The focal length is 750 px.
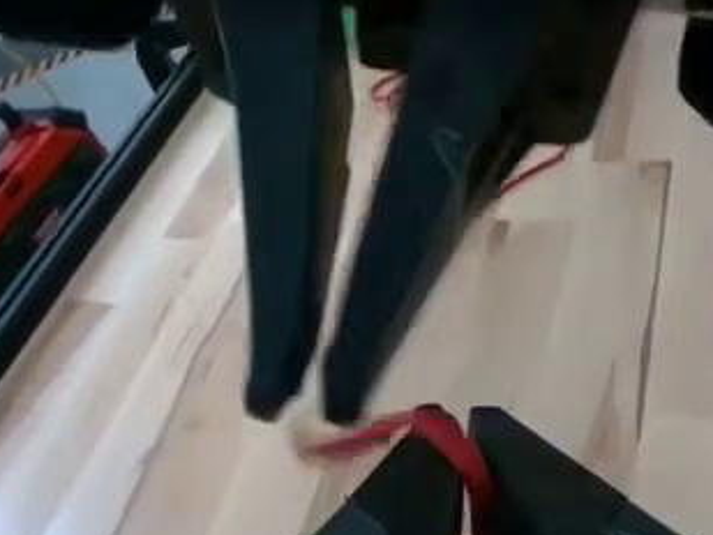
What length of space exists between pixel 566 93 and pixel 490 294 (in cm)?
24.2

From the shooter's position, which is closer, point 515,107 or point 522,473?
point 522,473

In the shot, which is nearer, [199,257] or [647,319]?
[647,319]

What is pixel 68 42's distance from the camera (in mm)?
165

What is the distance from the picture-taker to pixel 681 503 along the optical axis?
26.6cm

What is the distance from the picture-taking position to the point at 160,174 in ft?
1.783

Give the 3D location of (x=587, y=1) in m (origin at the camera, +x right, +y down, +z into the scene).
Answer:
(0.034, -0.039, 0.110)

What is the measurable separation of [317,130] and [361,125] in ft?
1.319

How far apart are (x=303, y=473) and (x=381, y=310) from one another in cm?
24.9

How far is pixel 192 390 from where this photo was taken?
38.9cm

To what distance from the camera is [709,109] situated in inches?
5.65

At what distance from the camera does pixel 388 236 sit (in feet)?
0.331

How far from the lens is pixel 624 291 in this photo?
0.339m

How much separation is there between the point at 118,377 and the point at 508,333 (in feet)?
0.704

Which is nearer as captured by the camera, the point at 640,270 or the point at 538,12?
the point at 538,12

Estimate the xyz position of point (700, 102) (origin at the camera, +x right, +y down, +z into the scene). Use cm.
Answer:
(6.7, -3.2, 14.4)

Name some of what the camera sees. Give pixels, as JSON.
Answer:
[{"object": "red rubber band", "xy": [391, 427]}]

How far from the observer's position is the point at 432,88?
104 millimetres
